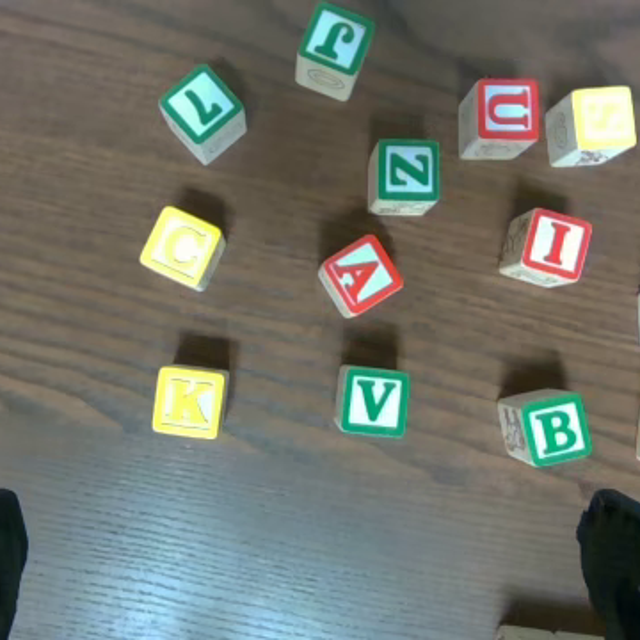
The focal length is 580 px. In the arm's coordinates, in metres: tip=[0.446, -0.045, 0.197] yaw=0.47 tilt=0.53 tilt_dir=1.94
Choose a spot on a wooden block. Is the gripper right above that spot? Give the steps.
Wooden block: at (338, 34)
Where the gripper would land: (270, 415)
Error right in the image ≈ 0.028 m
Error up in the image ≈ 0.184 m
Image right, in the arm's axes = (cos(yaw), sin(yaw)) = (cos(0.47), sin(0.47)) = (0.892, 0.453)
Image up, in the arm's axes = (-sin(yaw), cos(yaw)) = (-0.453, 0.892)
Move = error right × image right + error up × image up = 0.028 × (0.892, 0.453) + 0.184 × (-0.453, 0.892) = (-0.058, 0.177) m
Target = tip + move = (0.446, -0.045) + (-0.058, 0.177) = (0.388, 0.132) m
Length of the move = √((-0.058)² + 0.177²) = 0.186 m
Lined up (within 0.02 m)? 0.186 ≥ 0.02, so no
